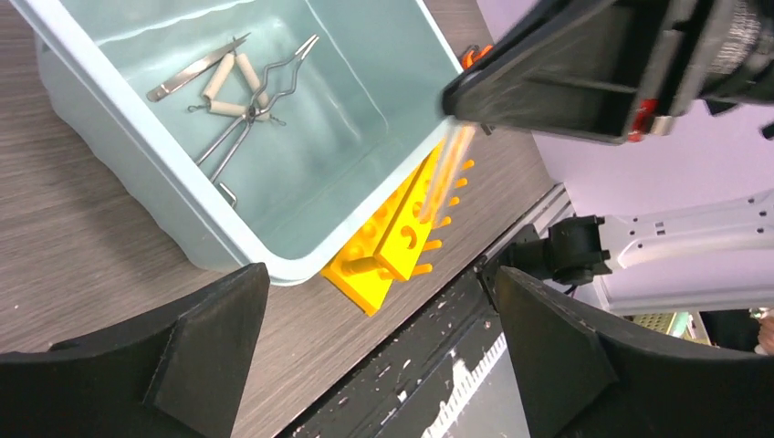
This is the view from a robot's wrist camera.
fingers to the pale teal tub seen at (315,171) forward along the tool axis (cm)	22.3
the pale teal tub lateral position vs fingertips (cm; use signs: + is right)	-7.1
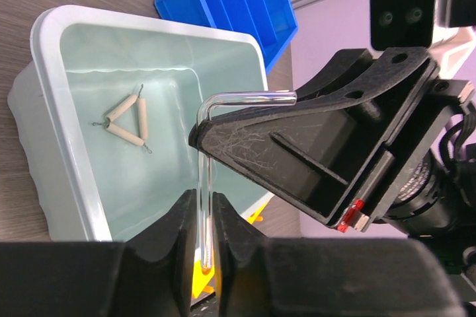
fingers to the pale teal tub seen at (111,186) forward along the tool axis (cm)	11.9
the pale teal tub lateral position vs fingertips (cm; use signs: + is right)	-11.6
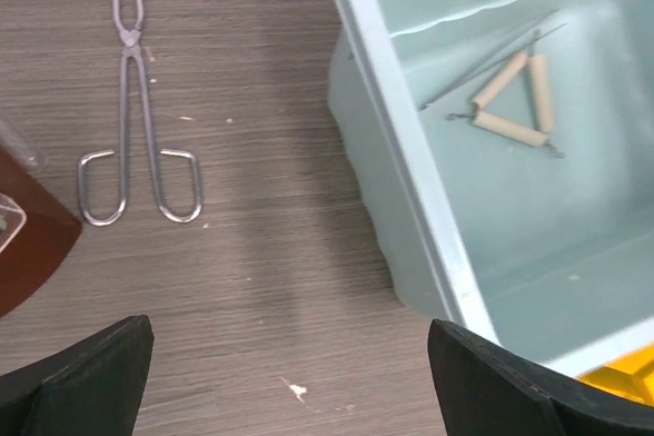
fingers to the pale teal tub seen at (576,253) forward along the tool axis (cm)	15.1
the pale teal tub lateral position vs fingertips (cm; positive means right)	+20.9
